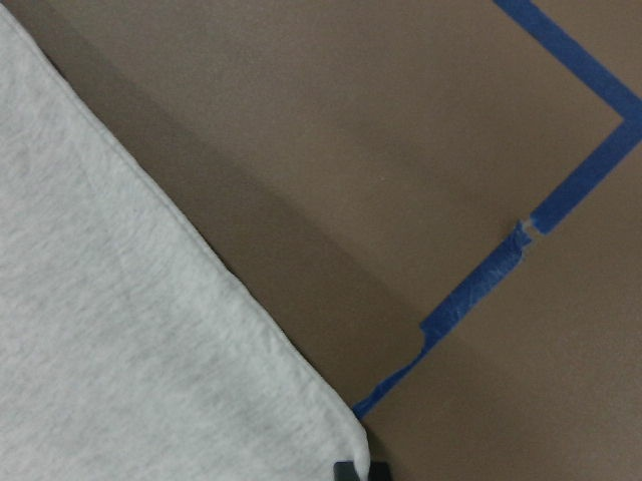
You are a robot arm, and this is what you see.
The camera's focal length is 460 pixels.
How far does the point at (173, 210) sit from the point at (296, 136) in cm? 5.9 cm
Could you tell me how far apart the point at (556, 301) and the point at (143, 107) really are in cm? 18.3 cm
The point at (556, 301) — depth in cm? 17.6 cm
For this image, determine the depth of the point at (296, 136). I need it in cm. 18.9 cm
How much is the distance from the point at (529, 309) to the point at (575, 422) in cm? 4.5 cm
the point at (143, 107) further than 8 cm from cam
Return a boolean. true
